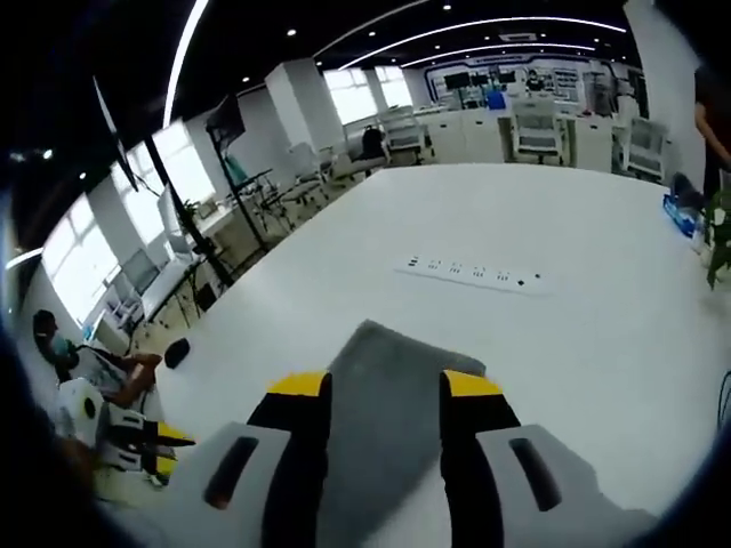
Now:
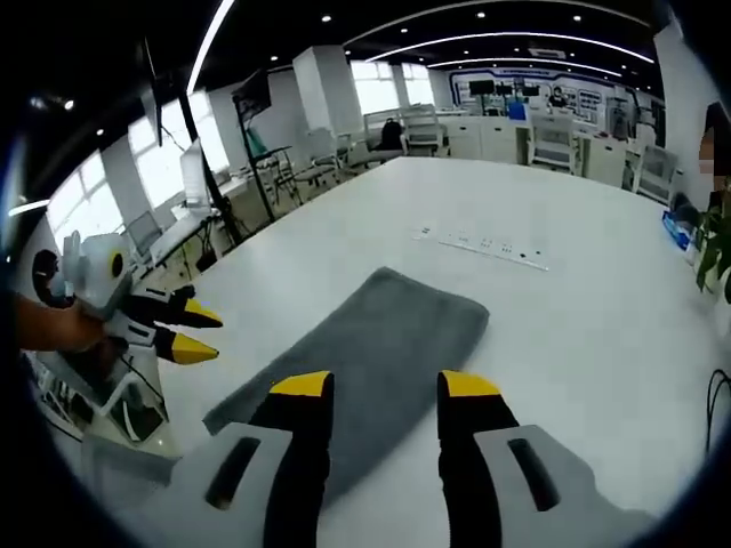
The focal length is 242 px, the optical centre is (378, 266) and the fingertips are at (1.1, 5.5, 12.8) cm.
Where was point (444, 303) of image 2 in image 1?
[437, 360]
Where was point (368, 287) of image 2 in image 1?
[353, 347]
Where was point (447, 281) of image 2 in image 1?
[439, 327]
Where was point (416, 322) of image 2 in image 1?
[408, 383]
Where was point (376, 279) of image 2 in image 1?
[361, 336]
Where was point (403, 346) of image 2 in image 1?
[399, 409]
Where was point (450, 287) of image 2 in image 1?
[442, 338]
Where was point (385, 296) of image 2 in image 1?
[373, 357]
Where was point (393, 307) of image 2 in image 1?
[383, 369]
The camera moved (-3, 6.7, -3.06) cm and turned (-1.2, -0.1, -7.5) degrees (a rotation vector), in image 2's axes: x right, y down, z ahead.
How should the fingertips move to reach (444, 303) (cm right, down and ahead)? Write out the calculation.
Same point in image 1: (437, 360)
Lens distortion: too large to triangulate
Depth ≈ 30.4 cm
Right of the camera ≈ 8.6 cm
Down from the camera ≈ 4.8 cm
From the fingertips = (right, down, depth) − fingertips = (8.6, 4.8, 30.4) − (1.1, 5.5, 12.8) = (7.5, -0.7, 17.6) cm
Would the fingertips close on that exact spot? no
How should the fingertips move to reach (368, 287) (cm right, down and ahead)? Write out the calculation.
Same point in image 1: (353, 347)
Lens distortion: small
With the camera's turn undone = (353, 347) rotated by (1.2, 0.1, 7.5) degrees = (344, 338)
Parallax in y = 338 − 287 = 51 px
Pixels from centre = 338 − 266 = 72 px
Depth = (focal length × move down − pixels from centre × move ahead) ÷ parallax = (242 × 6.7 − 72 × (-3.06)) ÷ 51 = (1621.4 − (-220.32)) ÷ 51 = 1841.72 ÷ 51 = 36.1 cm
Right of the camera = (x − centre x) × depth ÷ focal length = (368 − 378) × 36.1 ÷ 242 = -1.5 cm
Down from the camera = (y − centre y) × depth ÷ focal length = (287 − 266) × 36.1 ÷ 242 = 3.1 cm
From the fingertips = (right, down, depth) − fingertips = (-1.5, 3.1, 36.1) − (1.1, 5.5, 12.8) = (-2.6, -2.4, 23.3) cm
Would the fingertips close on that exact spot? no
